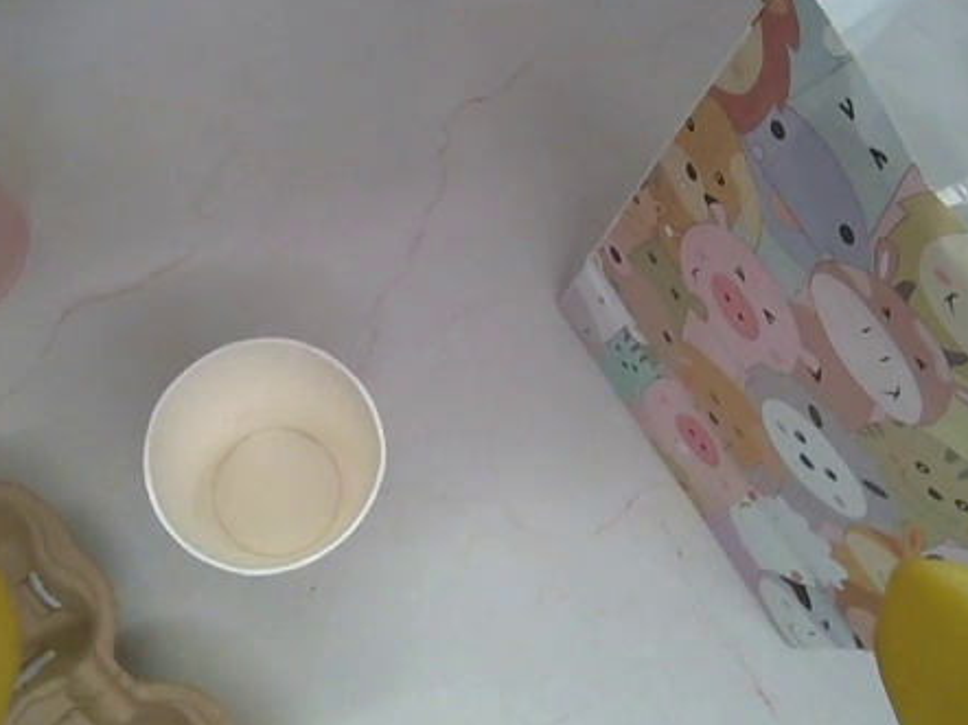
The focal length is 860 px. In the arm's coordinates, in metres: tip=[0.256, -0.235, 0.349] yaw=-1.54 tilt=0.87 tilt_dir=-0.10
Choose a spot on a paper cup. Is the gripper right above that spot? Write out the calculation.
Paper cup: at (266, 456)
Going straight down, the gripper lands at: (339, 652)
Offset right in the image ≈ -0.038 m
Offset up in the image ≈ 0.088 m
Image right, in the arm's axes = (cos(yaw), sin(yaw)) = (cos(-1.54), sin(-1.54)) = (0.031, -1.000)
Image up, in the arm's axes = (-sin(yaw), cos(yaw)) = (1.000, 0.031)
Move = offset right × image right + offset up × image up = -0.038 × (0.031, -1.000) + 0.088 × (1.000, 0.031) = (0.087, 0.041) m
New position = tip + move = (0.256, -0.235) + (0.087, 0.041) = (0.343, -0.194) m
Length of the move = √(0.087² + 0.041²) = 0.096 m
Lined up (within 0.02 m)? 0.096 ≥ 0.02, so no
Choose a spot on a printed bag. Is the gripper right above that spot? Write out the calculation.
Printed bag: at (824, 421)
Going straight down, the gripper lands at: (339, 652)
Offset right in the image ≈ 0.157 m
Offset up in the image ≈ 0.069 m
Image right, in the arm's axes = (cos(yaw), sin(yaw)) = (cos(-1.54), sin(-1.54)) = (0.031, -1.000)
Image up, in the arm's axes = (-sin(yaw), cos(yaw)) = (1.000, 0.031)
Move = offset right × image right + offset up × image up = 0.157 × (0.031, -1.000) + 0.069 × (1.000, 0.031) = (0.074, -0.155) m
New position = tip + move = (0.256, -0.235) + (0.074, -0.155) = (0.330, -0.390) m
Length of the move = √(0.074² + (-0.155)²) = 0.172 m
Lined up (within 0.02 m)? 0.172 ≥ 0.02, so no
